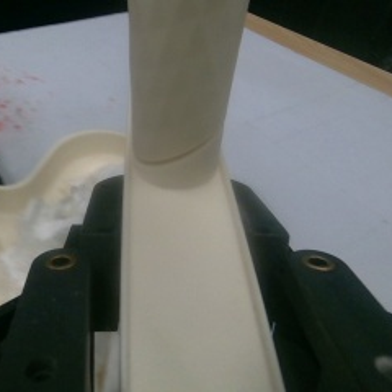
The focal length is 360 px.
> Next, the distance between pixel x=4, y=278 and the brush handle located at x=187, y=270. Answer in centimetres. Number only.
12.4
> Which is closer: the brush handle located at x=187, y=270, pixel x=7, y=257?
brush handle located at x=187, y=270
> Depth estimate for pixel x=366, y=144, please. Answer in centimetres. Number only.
29.4
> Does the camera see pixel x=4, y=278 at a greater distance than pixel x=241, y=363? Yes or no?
yes
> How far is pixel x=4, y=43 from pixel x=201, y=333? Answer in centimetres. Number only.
40.0
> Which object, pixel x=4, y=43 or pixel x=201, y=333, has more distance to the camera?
pixel x=4, y=43
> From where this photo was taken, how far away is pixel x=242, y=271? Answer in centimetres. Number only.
7.6
